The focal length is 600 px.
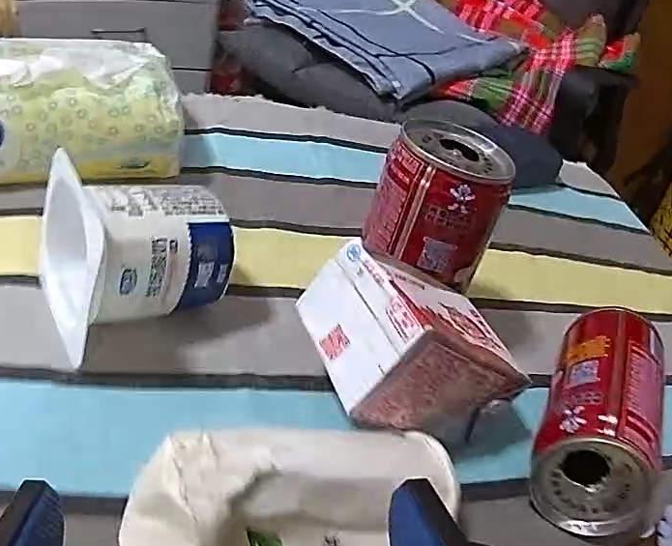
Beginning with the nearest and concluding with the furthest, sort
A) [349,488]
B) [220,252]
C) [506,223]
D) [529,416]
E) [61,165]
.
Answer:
[349,488], [61,165], [220,252], [529,416], [506,223]

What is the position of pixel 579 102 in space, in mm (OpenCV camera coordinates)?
(281, -195, 618)

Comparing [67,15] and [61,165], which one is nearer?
[61,165]

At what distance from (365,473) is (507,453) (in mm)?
89

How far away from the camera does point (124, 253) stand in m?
0.18

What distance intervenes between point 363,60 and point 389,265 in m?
0.51

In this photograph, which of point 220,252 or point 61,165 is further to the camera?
point 220,252

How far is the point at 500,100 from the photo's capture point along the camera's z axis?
0.66 meters

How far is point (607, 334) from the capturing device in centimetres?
22.2

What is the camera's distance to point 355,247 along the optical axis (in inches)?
7.59

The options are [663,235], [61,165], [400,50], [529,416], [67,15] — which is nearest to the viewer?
[61,165]

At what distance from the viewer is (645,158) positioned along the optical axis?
1.08m

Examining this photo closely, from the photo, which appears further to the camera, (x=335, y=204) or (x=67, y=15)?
(x=67, y=15)

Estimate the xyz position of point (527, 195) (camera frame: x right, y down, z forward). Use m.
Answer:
(0.139, -0.057, 0.412)

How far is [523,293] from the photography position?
1.017 feet

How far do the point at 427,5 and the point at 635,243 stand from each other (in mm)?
555

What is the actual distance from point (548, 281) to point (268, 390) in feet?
0.63

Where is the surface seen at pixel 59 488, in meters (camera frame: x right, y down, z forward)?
(-0.081, 0.064, 0.155)

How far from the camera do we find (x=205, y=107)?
0.38m

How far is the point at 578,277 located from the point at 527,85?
15.84 inches

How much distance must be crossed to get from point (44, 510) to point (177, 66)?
42.51 inches

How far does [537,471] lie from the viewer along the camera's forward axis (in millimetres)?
192

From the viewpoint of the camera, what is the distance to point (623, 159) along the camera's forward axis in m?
1.07
